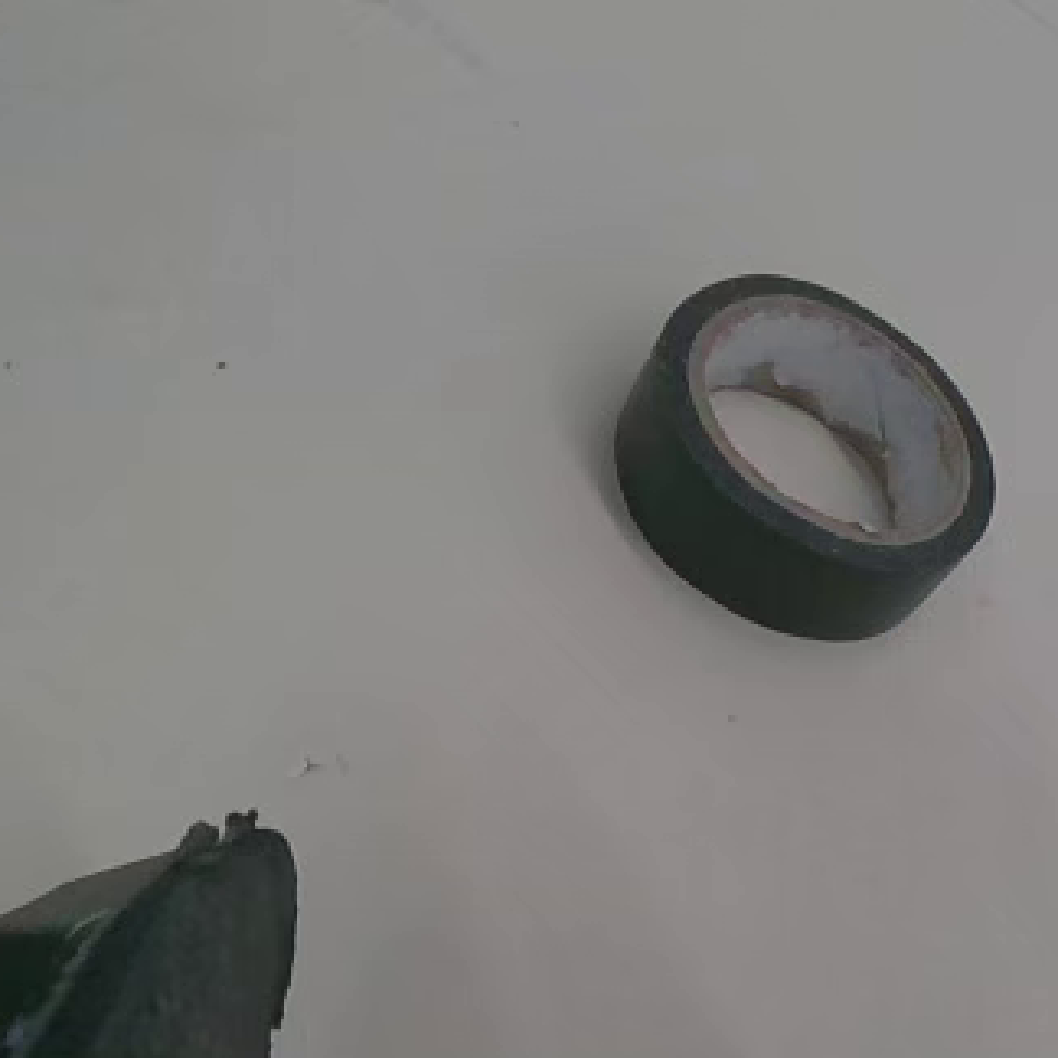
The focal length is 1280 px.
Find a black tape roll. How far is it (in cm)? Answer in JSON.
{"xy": [798, 569], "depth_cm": 16.7}
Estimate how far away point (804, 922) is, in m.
0.152
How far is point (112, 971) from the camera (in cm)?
6.8
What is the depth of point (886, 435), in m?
0.192
